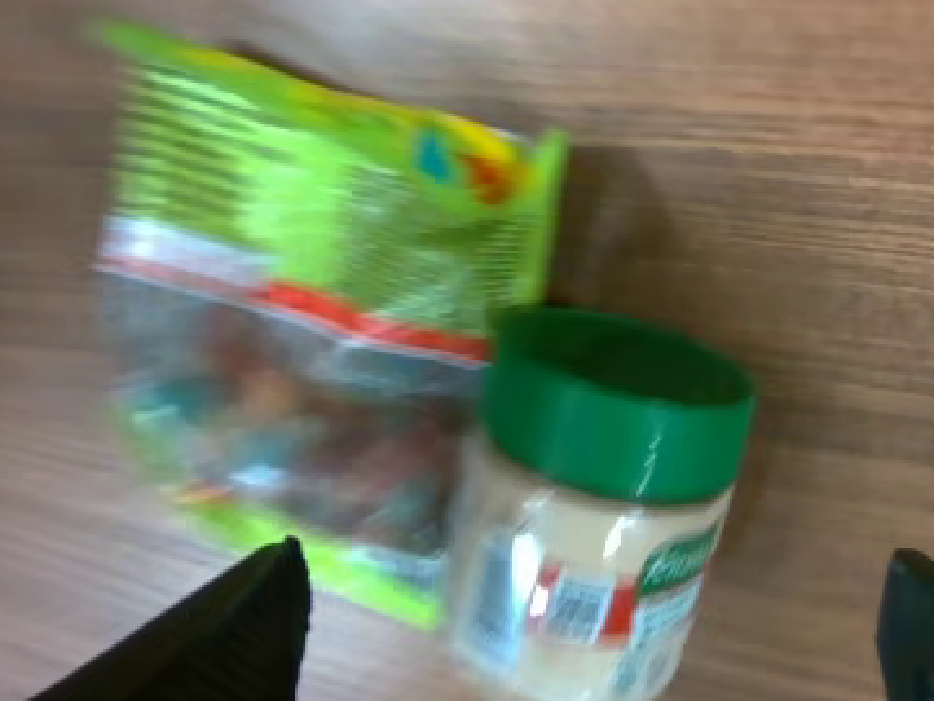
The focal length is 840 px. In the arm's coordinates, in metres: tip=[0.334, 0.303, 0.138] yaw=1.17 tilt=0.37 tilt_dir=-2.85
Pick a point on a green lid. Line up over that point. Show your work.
Green lid: pixel (619, 402)
Spot straight below the gripper: (703, 368)
Offset right in the picture ≈ -0.015 m
Offset up in the picture ≈ -0.003 m
Picture right, in the arm's axes = (cos(yaw), sin(yaw)) = (cos(1.17), sin(1.17)) = (0.390, 0.921)
Picture up, in the arm's axes = (-sin(yaw), cos(yaw)) = (-0.921, 0.390)
Move = offset right * picture right + offset up * picture up = -0.015 * (0.390, 0.921) + (-0.003) * (-0.921, 0.390) = (-0.003, -0.015) m
New position = tip + move = (0.334, 0.303) + (-0.003, -0.015) = (0.331, 0.288) m
Distance to move = sqrt((-0.003)^2 + (-0.015)^2) = 0.015 m
Lined up before the move (within 0.02 m)? 0.015 < 0.02, so yes
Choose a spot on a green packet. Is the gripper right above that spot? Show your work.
Green packet: pixel (327, 239)
Spot straight below the gripper: (703, 368)
Offset right in the picture ≈ -0.109 m
Offset up in the picture ≈ 0.026 m
Picture right, in the arm's axes = (cos(yaw), sin(yaw)) = (cos(1.17), sin(1.17)) = (0.390, 0.921)
Picture up, in the arm's axes = (-sin(yaw), cos(yaw)) = (-0.921, 0.390)
Move = offset right * picture right + offset up * picture up = -0.109 * (0.390, 0.921) + 0.026 * (-0.921, 0.390) = (-0.066, -0.090) m
New position = tip + move = (0.334, 0.303) + (-0.066, -0.090) = (0.268, 0.213) m
Distance to move = sqrt((-0.066)^2 + (-0.090)^2) = 0.112 m
Lined up (within 0.02 m)? 0.112 >= 0.02, so no
